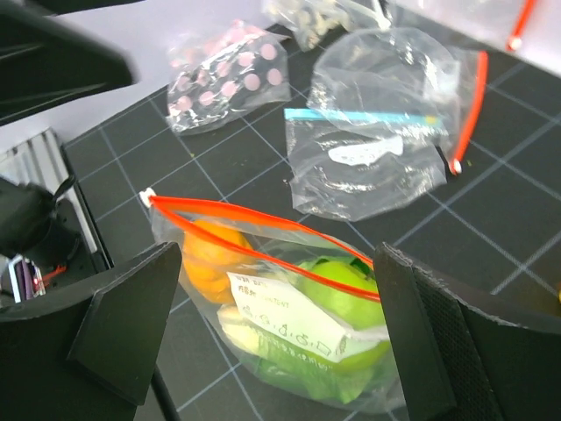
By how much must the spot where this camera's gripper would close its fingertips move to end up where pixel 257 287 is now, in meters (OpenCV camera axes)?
(-0.015, 0.038, 0.098)

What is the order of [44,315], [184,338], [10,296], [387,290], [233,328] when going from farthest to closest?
[10,296] > [184,338] > [233,328] > [387,290] > [44,315]

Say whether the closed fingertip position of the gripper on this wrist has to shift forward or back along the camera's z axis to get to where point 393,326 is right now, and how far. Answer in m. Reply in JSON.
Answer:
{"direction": "back", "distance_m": 0.022}

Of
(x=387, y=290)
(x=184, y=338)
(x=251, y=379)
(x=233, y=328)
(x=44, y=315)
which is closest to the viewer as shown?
(x=44, y=315)

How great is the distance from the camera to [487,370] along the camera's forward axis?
69 mm

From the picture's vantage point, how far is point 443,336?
8.8 cm

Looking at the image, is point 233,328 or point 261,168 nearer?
point 233,328

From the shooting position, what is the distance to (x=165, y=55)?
27.55 inches

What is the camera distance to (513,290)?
367 millimetres

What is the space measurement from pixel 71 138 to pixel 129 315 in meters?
0.733

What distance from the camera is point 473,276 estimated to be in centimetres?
38.2

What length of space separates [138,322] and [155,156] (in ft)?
1.691

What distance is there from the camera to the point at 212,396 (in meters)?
0.366

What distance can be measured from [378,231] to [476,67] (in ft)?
1.097

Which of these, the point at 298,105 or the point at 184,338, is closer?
the point at 184,338

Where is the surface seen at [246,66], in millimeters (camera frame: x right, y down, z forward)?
(-57, -232, 552)

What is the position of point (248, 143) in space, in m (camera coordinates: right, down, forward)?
(-0.054, -0.108, 0.555)

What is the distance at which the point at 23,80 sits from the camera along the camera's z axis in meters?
0.143

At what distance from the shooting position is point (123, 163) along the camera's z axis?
584 mm

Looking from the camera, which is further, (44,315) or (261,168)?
(261,168)

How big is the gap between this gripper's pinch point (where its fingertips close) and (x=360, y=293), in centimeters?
10.0

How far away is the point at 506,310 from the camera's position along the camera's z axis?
0.078m

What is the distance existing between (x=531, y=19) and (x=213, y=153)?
1.763 ft

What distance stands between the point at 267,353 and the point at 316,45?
1.837 feet

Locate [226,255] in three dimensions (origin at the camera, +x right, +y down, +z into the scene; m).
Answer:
(-0.045, 0.037, 0.279)

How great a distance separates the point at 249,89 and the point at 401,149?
0.261m

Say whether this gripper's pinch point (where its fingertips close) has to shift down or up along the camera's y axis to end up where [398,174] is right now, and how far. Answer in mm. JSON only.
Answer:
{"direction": "up", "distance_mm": 65}
